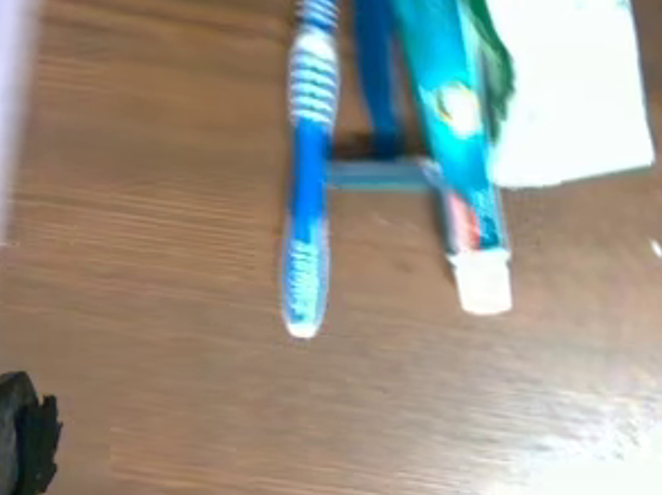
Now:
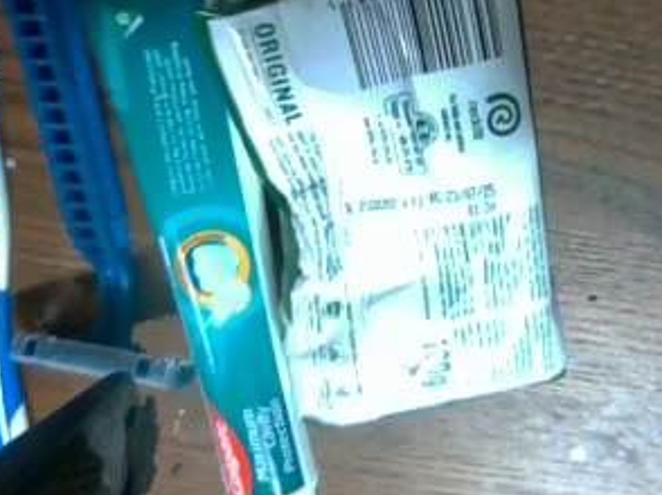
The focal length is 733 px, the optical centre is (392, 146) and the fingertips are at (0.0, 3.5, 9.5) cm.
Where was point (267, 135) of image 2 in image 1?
[499, 11]
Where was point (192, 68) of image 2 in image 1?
out of view
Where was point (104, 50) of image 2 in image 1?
out of view
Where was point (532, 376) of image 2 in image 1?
[635, 163]
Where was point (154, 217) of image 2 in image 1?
[421, 77]
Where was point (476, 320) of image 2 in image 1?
[603, 117]
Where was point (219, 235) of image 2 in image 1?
[456, 83]
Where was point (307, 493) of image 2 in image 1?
[504, 249]
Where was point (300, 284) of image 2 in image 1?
[511, 95]
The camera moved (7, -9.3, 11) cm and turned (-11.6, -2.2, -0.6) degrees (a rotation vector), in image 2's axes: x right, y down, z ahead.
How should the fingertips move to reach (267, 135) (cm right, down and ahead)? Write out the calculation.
Same point in image 1: (499, 11)
Lens distortion: small
With the camera's turn undone = (499, 11) rotated by (11.6, 2.2, 0.6) degrees = (538, -151)
Parallax in y = -151 − 135 = -286 px
Pixels from centre = -151 − 146 = -297 px
Depth = (focal length × move down − pixels from centre × move ahead) ÷ parallax = (733 × (-9.3) − (-297) × 11) ÷ (-286) = (-6816.9 − (-3267)) ÷ (-286) = -3549.9 ÷ (-286) = 12.4 cm
Right of the camera = (x − centre x) × depth ÷ focal length = (267 − 392) × 12.4 ÷ 733 = -2.1 cm
Down from the camera = (y − centre y) × depth ÷ focal length = (135 − 146) × 12.4 ÷ 733 = -0.2 cm
Offset = (right, down, depth) − fingertips = (-2.1, -0.2, 12.4) − (0.0, 3.5, 9.5) = (-2.1, -3.7, 2.9) cm
Would the fingertips close on that exact spot? no
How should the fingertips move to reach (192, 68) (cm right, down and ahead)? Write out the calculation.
Same point in image 1: out of view, so can't triangulate
Estimated depth ≈ 14.4 cm
Right of the camera = (x − centre x) × depth ÷ focal length = (192 − 392) × 14.4 ÷ 733 = -3.9 cm
Down from the camera = (y − centre y) × depth ÷ focal length = (68 − 146) × 14.4 ÷ 733 = -1.5 cm
Offset = (right, down, depth) − fingertips = (-3.9, -1.5, 14.4) − (0.0, 3.5, 9.5) = (-3.9, -5.0, 4.9) cm
Would the fingertips close on that exact spot? no
